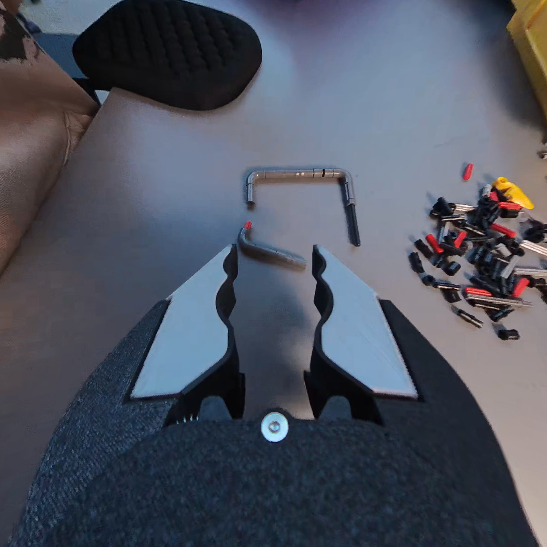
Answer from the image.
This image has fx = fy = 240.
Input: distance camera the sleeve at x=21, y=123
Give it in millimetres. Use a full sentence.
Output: The camera is separated from the sleeve at x=21, y=123 by 173 mm.
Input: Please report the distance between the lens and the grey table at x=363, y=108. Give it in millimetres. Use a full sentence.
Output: The grey table at x=363, y=108 sits 229 mm from the camera.
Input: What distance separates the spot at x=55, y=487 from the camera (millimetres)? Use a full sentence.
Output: By my estimate, the spot at x=55, y=487 is 47 mm from the camera.
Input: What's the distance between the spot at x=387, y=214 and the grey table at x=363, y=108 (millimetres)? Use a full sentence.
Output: A string stretched from the spot at x=387, y=214 to the grey table at x=363, y=108 would measure 119 mm.
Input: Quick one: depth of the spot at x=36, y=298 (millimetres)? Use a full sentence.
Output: In camera coordinates, the spot at x=36, y=298 has a depth of 171 mm.
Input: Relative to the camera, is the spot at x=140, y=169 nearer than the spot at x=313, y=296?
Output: no
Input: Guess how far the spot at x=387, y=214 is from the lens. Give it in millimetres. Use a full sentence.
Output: The camera is separated from the spot at x=387, y=214 by 191 mm.
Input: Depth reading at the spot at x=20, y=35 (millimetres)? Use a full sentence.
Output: The distance from the camera to the spot at x=20, y=35 is 168 mm.
